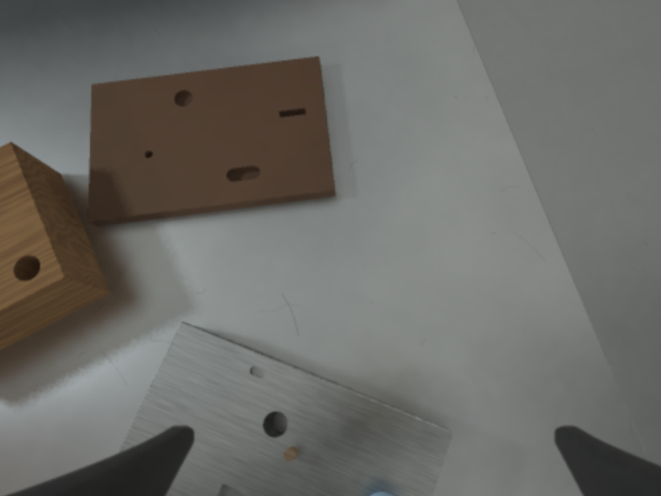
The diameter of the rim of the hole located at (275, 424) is 1.6 centimetres.
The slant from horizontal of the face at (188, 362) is 0°.
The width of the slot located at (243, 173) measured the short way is 1.2 centimetres.
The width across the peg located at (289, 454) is 0.8 centimetres.
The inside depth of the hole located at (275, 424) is 3.0 centimetres.
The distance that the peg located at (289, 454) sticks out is 0.9 centimetres.
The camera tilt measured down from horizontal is 72°.
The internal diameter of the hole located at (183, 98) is 1.6 centimetres.
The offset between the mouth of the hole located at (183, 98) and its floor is 0.6 centimetres.
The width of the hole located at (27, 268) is 1.8 centimetres.
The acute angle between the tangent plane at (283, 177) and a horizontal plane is 0°.
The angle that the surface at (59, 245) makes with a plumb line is 1°.
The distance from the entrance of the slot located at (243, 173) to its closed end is 0.7 centimetres.
